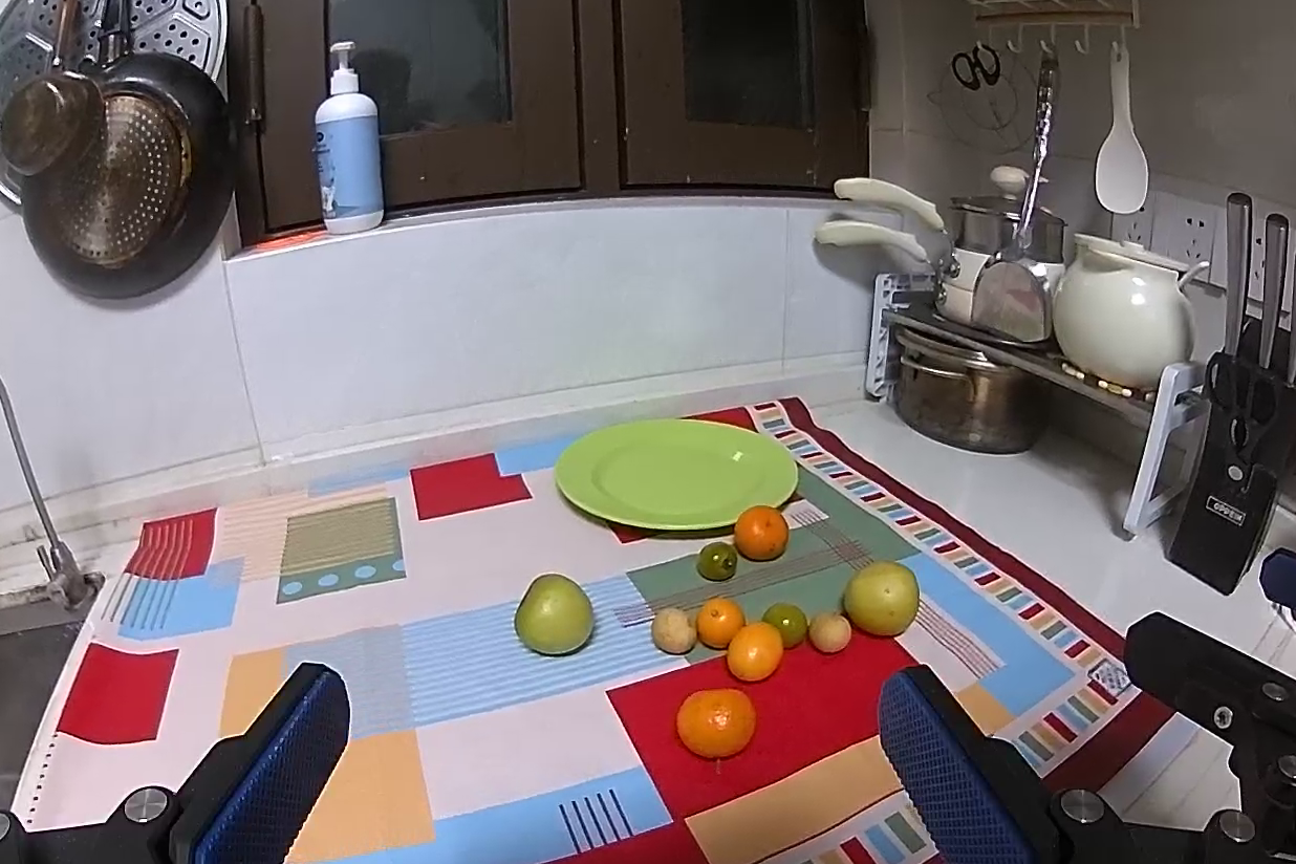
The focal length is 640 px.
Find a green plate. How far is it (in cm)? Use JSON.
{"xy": [677, 470], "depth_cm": 61.7}
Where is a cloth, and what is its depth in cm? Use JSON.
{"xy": [370, 780], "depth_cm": 30.4}
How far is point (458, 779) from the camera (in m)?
0.31
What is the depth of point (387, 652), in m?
0.40
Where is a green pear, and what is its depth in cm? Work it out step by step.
Location: (555, 616)
Endpoints: (538, 652), (574, 582)
Span in pixels = sqrt((574 - 538)**2 + (652 - 582)**2) = 79 px
Physical span ~ 4.8 cm
Depth = focal length * physical span / span in pixels = 640 * 4.8 / 79 = 38.9 cm
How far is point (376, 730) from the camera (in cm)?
33.7
